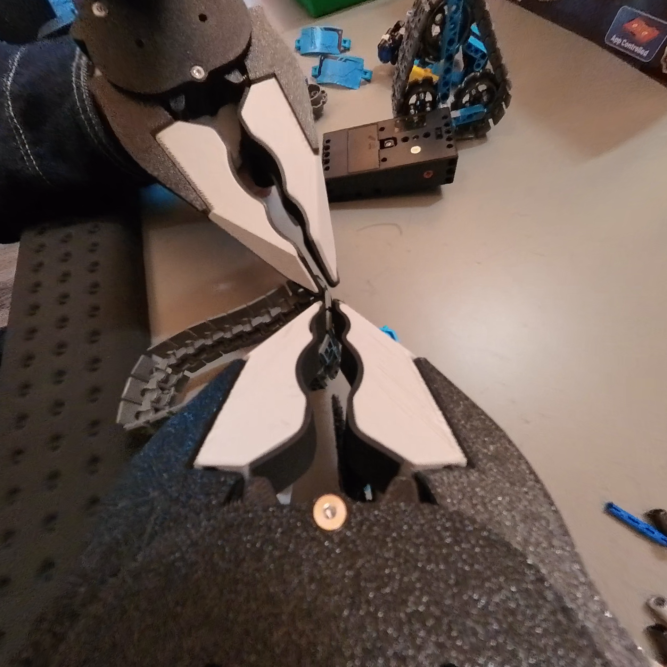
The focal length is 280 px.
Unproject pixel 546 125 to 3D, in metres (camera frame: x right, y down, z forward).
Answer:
(0.195, -0.190, 0.256)

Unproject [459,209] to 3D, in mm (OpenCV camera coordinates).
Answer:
(104, -102, 230)

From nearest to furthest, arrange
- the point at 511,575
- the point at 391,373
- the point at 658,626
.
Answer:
the point at 511,575 → the point at 391,373 → the point at 658,626

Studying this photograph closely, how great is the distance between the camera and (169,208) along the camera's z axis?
268mm

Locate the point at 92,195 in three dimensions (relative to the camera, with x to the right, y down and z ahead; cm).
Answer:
(-20.4, -11.7, 23.7)

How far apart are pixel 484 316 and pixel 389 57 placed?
11.77 inches

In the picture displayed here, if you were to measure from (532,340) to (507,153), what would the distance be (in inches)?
7.08

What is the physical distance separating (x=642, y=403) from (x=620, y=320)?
0.053 metres

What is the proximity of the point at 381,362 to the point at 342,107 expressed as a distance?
1.075ft

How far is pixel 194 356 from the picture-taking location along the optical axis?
0.177m

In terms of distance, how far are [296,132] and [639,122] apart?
12.44 inches

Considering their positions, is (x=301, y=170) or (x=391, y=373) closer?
(x=391, y=373)

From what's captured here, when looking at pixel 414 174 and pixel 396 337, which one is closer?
pixel 396 337

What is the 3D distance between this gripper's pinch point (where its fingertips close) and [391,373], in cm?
7.2

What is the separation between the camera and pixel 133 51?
0.399 ft

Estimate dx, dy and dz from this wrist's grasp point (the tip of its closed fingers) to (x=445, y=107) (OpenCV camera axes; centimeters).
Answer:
(9.1, -16.6, 7.2)

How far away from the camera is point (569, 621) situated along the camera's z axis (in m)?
0.040

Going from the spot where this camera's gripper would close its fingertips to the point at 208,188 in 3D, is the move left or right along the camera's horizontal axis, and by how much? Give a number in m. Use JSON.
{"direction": "left", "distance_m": 0.058}

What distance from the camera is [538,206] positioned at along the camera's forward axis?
0.222 m

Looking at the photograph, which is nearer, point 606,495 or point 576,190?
point 606,495

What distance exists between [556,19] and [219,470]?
0.530m

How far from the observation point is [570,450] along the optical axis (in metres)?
0.155

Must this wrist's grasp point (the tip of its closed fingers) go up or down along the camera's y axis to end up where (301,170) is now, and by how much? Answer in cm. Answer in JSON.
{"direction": "up", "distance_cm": 6.6}

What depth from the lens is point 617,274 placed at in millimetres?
192

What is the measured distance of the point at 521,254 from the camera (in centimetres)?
20.7

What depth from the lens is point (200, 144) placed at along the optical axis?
0.429 ft

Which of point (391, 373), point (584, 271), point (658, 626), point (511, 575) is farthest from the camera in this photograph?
point (584, 271)
